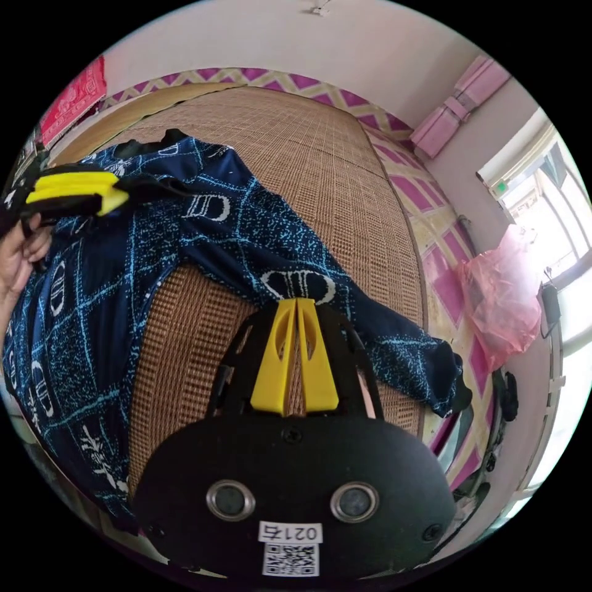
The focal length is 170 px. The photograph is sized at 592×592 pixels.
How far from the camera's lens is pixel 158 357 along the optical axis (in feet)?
0.42

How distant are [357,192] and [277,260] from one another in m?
0.27

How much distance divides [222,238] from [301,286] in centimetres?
9.5

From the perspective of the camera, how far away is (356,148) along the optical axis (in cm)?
43.6

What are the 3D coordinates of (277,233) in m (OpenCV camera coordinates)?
(-0.022, -0.074, 0.184)

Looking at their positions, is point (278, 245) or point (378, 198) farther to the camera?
point (378, 198)

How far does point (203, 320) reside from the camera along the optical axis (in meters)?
0.15

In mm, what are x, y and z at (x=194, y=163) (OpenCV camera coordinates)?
(-156, -207, 187)

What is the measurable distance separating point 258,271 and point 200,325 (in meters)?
0.08

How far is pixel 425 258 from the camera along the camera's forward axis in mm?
312

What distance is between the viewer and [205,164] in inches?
7.48

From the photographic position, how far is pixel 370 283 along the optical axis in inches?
8.80

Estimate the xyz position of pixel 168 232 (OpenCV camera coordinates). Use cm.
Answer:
(-14.4, -7.5, 15.3)

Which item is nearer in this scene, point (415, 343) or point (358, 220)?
point (415, 343)

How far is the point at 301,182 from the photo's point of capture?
26.1 centimetres

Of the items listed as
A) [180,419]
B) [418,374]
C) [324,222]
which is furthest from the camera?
[324,222]

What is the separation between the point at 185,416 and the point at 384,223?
1.337 ft

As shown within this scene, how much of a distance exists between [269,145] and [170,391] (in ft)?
1.50

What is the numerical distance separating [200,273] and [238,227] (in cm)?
6.6

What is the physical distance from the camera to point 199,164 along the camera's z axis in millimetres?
189

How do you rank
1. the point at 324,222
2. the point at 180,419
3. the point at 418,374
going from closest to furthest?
the point at 180,419, the point at 418,374, the point at 324,222

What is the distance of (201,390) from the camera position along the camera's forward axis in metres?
0.13

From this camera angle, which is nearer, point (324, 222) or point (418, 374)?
point (418, 374)
